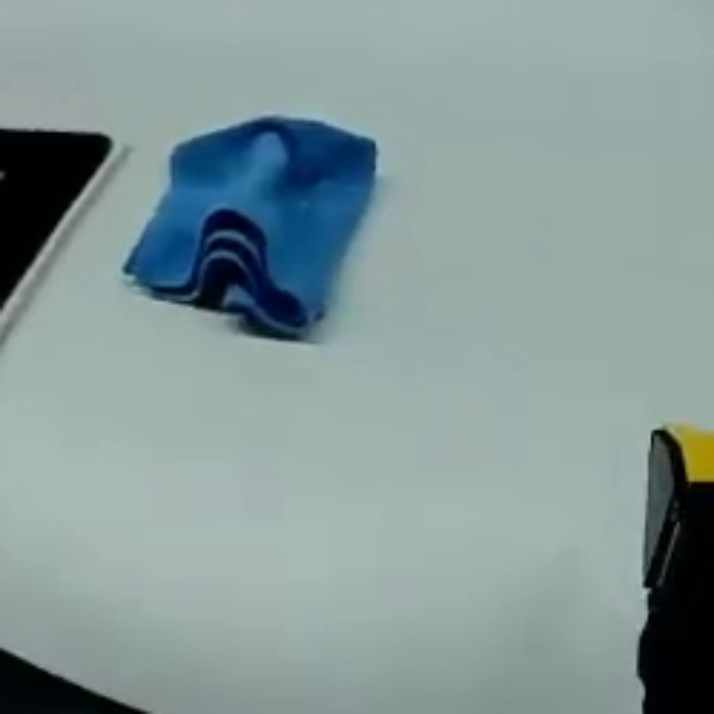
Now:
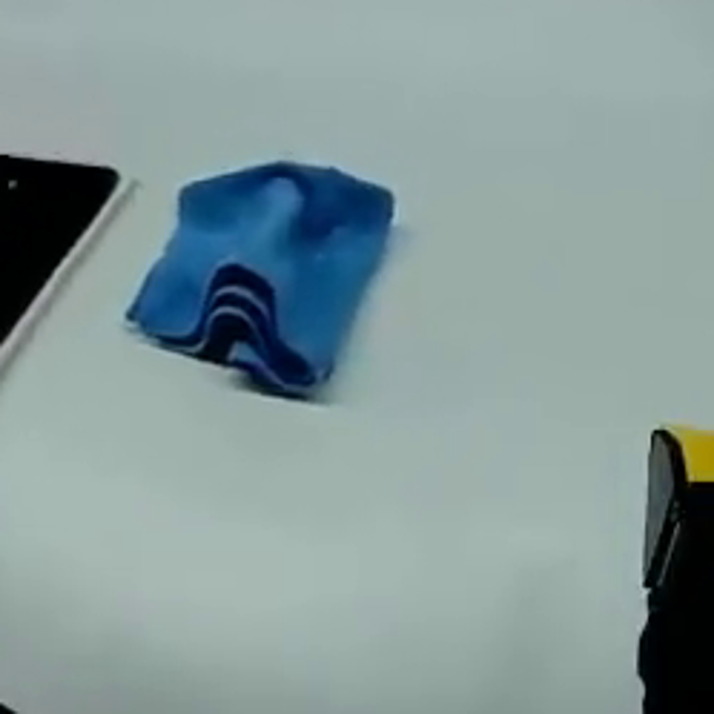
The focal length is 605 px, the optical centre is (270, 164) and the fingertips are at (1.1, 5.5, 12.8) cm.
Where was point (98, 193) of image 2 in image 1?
[92, 160]
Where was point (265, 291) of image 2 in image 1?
[255, 234]
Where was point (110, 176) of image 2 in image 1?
[103, 142]
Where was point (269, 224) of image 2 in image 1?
[257, 175]
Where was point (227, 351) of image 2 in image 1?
[222, 295]
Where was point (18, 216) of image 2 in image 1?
[14, 186]
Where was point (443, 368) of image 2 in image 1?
[430, 309]
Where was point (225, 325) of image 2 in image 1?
[219, 269]
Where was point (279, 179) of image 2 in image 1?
[267, 133]
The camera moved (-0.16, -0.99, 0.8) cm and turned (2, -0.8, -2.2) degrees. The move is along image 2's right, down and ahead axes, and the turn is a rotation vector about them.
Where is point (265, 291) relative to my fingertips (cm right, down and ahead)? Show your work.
Same point in image 1: (255, 234)
Lens distortion: small
Corrected for the turn = (255, 234) rotated by (-2, 0.8, 2.2) degrees = (260, 255)
Parallax in y = 255 - 291 = -36 px
Pixels from centre = 255 - 164 = 91 px
Depth = (focal length * move down - pixels from centre * move ahead) / parallax = (605 * (-0.99) - 91 * 0.8) / (-36) = (-598.95 - 72.8) / (-36) = -671.75 / (-36) = 18.7 cm
Right of the camera = (x - centre x) * depth / focal length = (265 - 270) * 18.7 / 605 = -0.2 cm
Down from the camera = (y - centre y) * depth / focal length = (291 - 164) * 18.7 / 605 = 3.9 cm
Offset = (right, down, depth) - fingertips = (-0.2, 3.9, 18.7) - (1.1, 5.5, 12.8) = (-1.3, -1.6, 5.9) cm
If I closed now, would that point be between the fingertips? no
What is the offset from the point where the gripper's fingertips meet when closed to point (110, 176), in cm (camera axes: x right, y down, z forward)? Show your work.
Same point in image 1: (103, 142)
Lens distortion: too large to triangulate
Depth by eye: about 30.5 cm
Right of the camera: about -8.3 cm
Down from the camera: about 0.6 cm
Offset = (right, down, depth) - fingertips = (-8.3, 0.6, 30.5) - (1.1, 5.5, 12.8) = (-9.4, -4.9, 17.7) cm
If I closed now, would that point be between the fingertips? no
